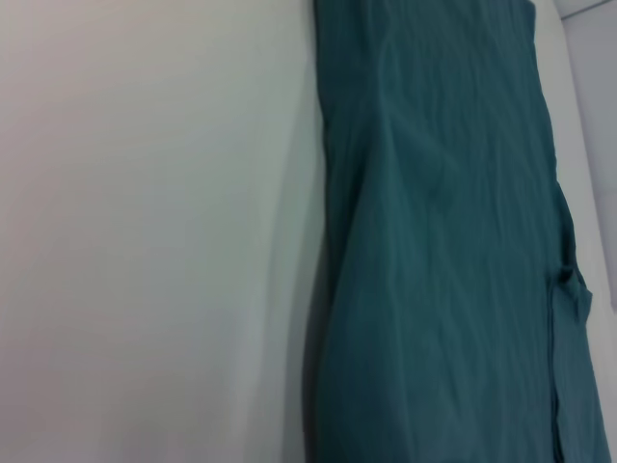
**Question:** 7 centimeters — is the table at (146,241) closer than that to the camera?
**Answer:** no

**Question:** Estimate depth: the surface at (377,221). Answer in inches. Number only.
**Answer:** 9.2

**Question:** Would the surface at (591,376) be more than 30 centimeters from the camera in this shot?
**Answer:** yes

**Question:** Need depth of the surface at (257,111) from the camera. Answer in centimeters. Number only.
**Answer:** 20.5

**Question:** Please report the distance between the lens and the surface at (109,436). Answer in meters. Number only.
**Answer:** 0.130

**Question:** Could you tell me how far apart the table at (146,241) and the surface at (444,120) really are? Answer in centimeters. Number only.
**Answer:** 27.4

